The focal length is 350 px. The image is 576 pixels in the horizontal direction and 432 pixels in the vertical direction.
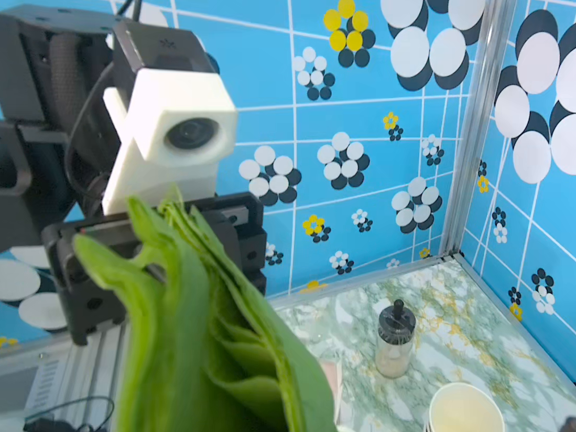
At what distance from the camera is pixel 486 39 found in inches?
24.06

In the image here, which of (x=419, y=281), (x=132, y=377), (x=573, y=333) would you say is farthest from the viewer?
(x=419, y=281)

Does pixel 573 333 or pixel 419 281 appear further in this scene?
pixel 419 281

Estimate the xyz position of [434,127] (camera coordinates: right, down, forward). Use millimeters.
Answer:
(308, -178, 698)

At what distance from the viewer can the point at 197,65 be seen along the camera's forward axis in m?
0.16

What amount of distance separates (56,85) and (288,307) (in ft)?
1.92

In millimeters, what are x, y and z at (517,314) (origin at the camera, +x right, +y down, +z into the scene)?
(495, 203, 660)

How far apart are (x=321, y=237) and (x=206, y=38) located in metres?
0.40

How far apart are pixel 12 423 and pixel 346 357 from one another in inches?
16.83

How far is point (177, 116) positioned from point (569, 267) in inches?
25.85

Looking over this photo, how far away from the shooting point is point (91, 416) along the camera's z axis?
0.63 meters

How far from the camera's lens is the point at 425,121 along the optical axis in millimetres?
690

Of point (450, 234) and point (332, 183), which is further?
point (450, 234)

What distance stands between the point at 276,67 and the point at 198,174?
451mm

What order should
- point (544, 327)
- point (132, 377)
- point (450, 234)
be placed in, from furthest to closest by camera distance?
point (450, 234)
point (544, 327)
point (132, 377)

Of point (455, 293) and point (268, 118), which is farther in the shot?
point (455, 293)

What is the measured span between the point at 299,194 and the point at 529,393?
1.790 feet

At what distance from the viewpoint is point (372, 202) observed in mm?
765

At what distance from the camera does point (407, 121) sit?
68.1 centimetres

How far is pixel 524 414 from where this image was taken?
48.6cm

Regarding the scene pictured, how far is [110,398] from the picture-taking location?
65.1 cm

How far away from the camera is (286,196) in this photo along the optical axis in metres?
0.72

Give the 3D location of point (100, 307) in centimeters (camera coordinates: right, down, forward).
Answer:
(-8.9, 4.4, 20.6)
